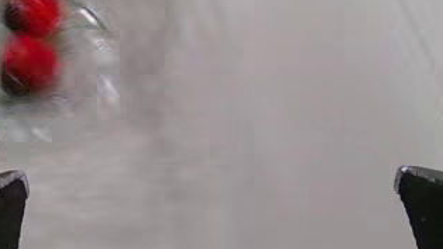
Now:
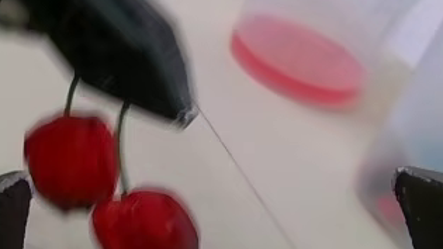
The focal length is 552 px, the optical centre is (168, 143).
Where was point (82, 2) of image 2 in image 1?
out of view
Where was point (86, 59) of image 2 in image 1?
moved
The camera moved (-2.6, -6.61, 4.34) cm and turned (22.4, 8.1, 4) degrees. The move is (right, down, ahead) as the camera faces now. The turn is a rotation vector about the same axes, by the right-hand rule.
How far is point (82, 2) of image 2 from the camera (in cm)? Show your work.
Same point in image 1: out of view, so can't triangulate
Estimated depth ~ 14.8 cm
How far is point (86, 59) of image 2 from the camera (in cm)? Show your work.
Same point in image 1: it moved, so can't triangulate
Estimated depth ~ 15.5 cm
